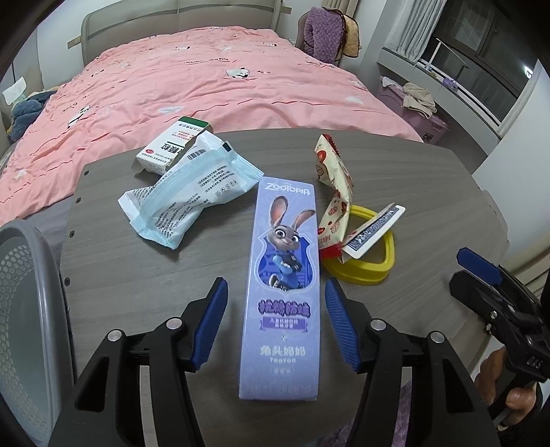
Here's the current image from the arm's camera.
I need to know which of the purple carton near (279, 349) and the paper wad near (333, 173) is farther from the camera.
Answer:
It would be the paper wad.
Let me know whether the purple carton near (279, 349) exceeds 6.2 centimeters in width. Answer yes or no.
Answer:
no
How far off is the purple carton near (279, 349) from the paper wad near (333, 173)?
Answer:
Approximately 128 millimeters.
